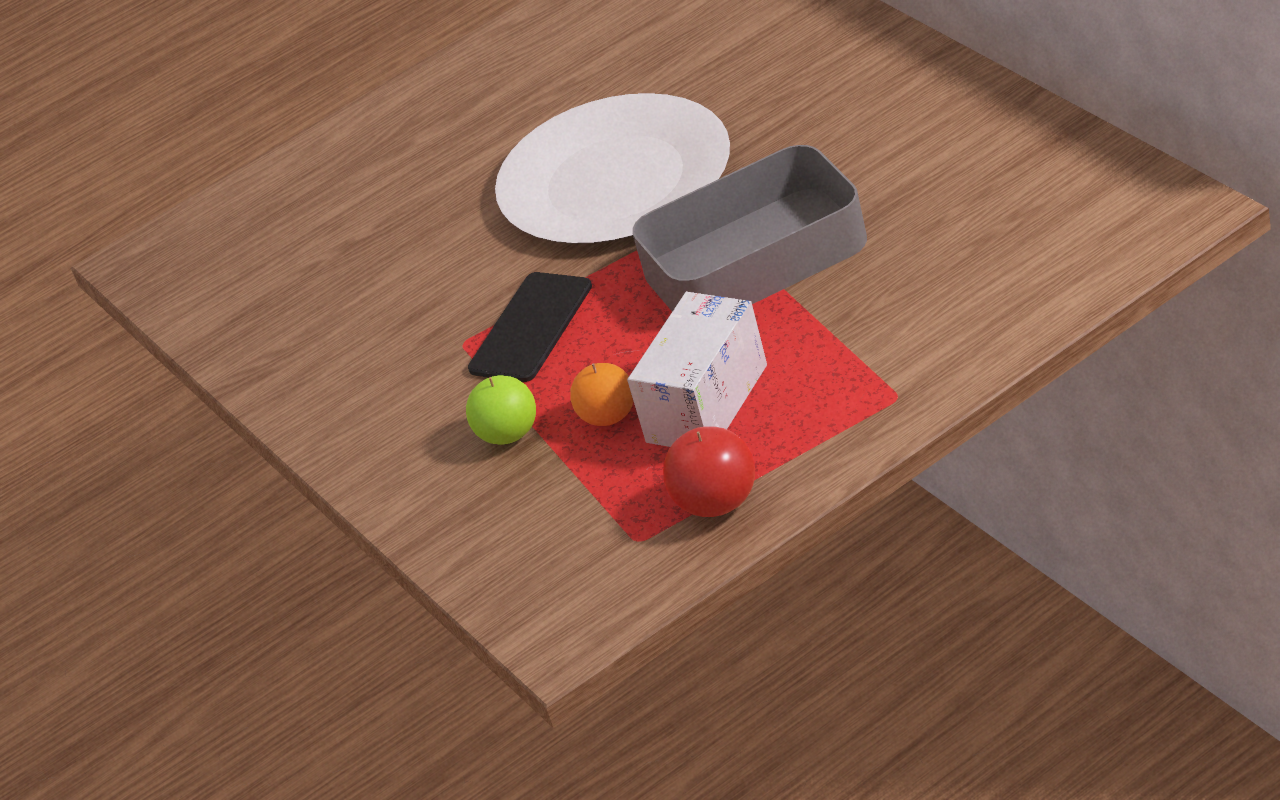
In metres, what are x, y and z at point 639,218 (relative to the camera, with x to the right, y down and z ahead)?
(0.000, -0.179, 2.813)

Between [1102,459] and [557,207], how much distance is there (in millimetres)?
819

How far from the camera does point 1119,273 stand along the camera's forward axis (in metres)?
2.68

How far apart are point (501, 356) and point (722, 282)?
22.9cm

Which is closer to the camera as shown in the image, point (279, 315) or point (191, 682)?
point (279, 315)

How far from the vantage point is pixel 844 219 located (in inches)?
108.63

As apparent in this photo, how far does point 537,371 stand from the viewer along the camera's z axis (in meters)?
2.76

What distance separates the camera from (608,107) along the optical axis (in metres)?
3.04

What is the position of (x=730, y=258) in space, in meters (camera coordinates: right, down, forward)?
(0.089, -0.140, 2.823)

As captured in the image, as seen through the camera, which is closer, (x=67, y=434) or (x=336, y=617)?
(x=336, y=617)

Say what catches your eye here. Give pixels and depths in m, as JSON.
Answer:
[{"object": "bin", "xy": [753, 229], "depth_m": 2.850}, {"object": "plate", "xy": [609, 166], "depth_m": 2.981}]

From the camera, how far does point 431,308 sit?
2.87 metres

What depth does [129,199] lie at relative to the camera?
15.772 feet

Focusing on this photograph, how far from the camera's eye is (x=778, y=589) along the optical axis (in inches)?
148.86

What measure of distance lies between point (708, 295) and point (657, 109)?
1.373 feet

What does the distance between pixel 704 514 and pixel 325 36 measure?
2.70m

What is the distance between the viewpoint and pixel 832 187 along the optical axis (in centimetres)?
283.9
